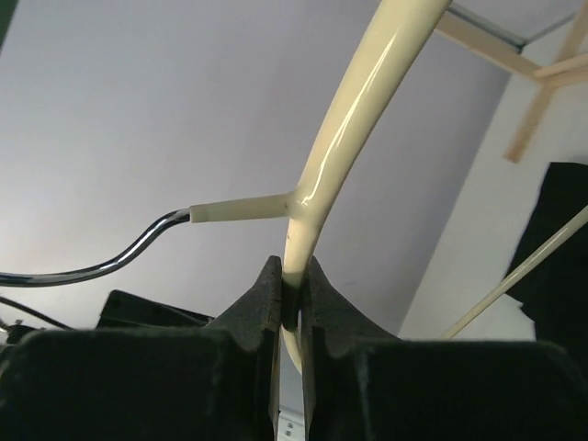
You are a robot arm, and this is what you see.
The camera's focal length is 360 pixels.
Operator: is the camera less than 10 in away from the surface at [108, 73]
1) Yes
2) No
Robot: 2
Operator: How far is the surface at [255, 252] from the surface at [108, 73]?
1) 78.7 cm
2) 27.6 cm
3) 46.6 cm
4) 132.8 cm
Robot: 3
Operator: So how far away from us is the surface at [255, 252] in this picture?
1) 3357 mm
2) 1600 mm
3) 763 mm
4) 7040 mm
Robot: 3
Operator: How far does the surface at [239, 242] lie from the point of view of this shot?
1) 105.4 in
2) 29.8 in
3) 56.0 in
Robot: 2
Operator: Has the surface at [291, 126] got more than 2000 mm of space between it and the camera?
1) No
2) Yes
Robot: 1
